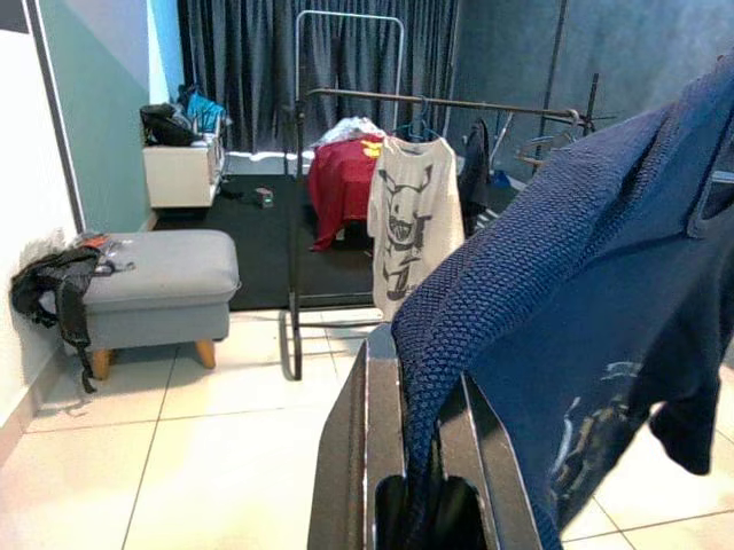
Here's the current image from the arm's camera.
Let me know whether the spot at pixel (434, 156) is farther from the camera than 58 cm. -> Yes
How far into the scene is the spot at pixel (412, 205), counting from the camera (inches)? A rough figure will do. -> 58 in
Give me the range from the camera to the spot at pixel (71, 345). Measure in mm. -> 1248 mm
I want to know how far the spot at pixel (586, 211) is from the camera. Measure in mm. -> 96 mm
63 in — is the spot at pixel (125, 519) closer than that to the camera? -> Yes
